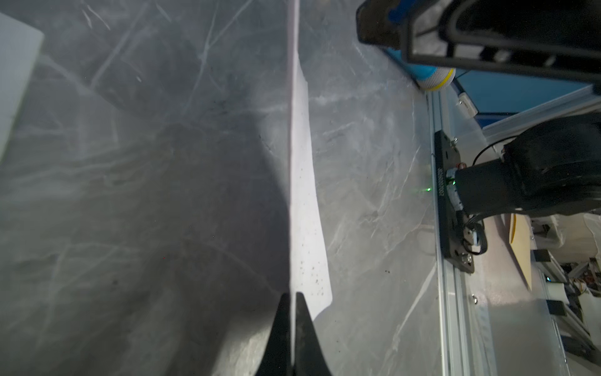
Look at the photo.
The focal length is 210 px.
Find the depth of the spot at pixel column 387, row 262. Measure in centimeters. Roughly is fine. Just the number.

19

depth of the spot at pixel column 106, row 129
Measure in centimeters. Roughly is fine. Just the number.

10

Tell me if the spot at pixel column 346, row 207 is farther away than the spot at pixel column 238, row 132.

Yes.

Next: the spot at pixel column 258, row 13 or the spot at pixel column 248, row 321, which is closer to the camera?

spot at pixel column 248, row 321

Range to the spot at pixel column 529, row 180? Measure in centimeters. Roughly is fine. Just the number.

23

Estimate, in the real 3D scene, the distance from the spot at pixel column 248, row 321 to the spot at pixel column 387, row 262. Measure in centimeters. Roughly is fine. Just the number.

13

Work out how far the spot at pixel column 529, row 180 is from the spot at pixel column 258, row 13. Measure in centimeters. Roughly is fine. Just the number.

32

